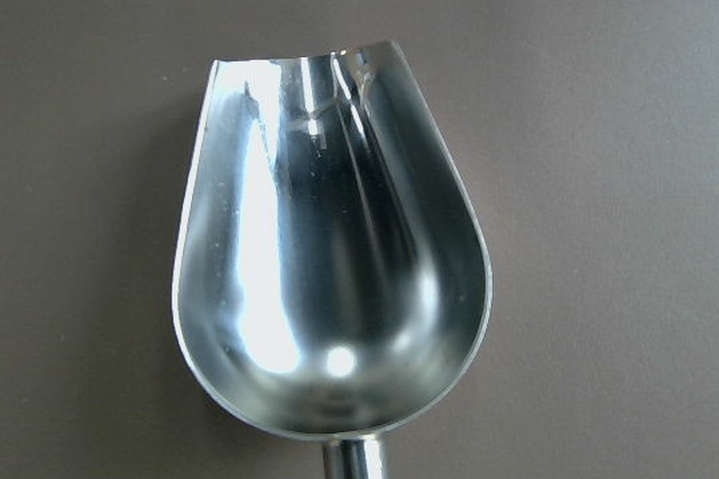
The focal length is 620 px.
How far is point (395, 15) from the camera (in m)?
0.255
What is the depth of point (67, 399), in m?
0.222
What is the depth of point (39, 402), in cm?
22.1
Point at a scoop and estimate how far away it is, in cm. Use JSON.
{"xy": [332, 288], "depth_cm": 21.2}
